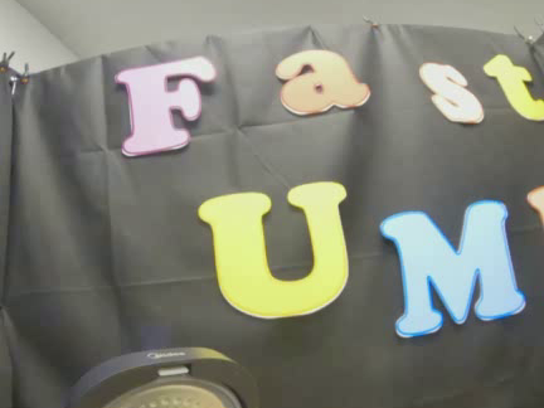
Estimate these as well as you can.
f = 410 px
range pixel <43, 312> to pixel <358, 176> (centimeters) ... 90.8
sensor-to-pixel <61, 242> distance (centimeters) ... 94.7
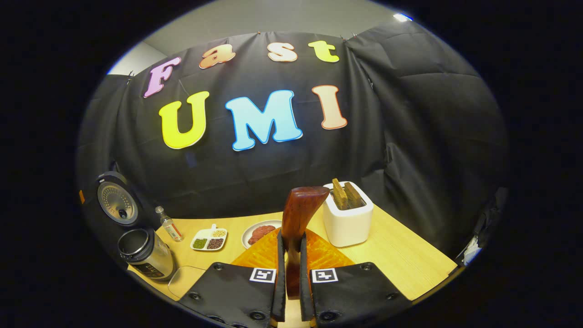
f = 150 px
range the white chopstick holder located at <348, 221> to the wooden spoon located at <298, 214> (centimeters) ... 28.4
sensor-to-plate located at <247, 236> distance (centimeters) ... 49.9
